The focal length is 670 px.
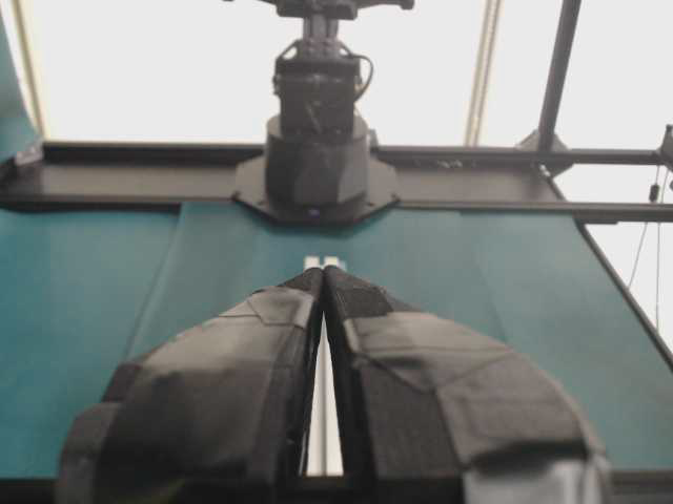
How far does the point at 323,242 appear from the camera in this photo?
0.63 metres

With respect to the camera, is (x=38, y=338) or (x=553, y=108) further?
(x=553, y=108)

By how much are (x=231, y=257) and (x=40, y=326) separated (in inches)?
6.61

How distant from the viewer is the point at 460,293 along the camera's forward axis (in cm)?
55.9

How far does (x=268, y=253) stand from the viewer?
60.7 cm

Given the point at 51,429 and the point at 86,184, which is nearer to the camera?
the point at 51,429

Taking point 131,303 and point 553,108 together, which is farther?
point 553,108

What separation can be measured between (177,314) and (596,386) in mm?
315

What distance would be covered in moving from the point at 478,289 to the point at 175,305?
25.1 centimetres

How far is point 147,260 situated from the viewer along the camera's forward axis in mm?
606

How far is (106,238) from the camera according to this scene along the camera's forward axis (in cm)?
64.3

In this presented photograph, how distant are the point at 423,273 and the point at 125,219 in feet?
1.01

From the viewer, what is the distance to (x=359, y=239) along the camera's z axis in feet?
2.08

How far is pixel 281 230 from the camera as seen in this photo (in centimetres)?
64.6

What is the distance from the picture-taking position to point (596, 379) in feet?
1.57

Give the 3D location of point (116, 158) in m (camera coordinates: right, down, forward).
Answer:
(-0.257, -0.111, 0.826)

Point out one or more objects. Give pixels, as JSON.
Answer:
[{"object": "rail", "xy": [324, 421]}]

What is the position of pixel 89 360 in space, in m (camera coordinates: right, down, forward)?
(-0.169, 0.082, 0.482)
